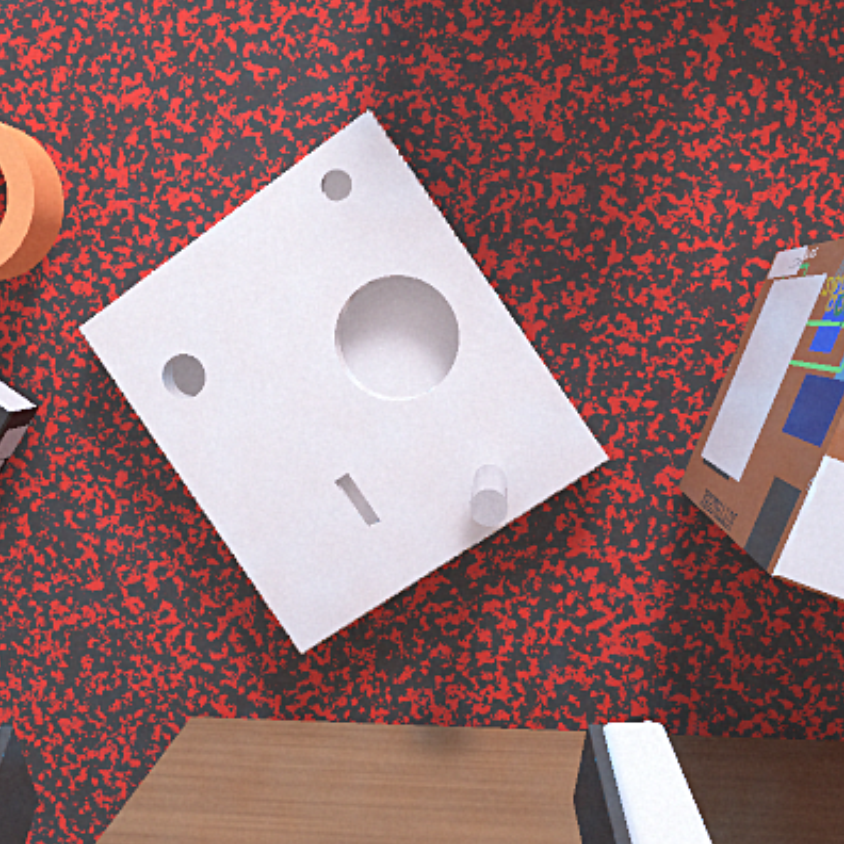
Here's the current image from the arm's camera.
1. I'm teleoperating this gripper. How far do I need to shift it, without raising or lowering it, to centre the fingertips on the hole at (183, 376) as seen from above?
79mm.
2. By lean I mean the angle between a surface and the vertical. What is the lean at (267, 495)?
90 degrees.
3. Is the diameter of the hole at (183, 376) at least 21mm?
No.
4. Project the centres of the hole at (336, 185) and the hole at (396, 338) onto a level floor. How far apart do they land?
46mm.
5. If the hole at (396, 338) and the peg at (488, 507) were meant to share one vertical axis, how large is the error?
48mm.
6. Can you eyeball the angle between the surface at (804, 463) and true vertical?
0 degrees.
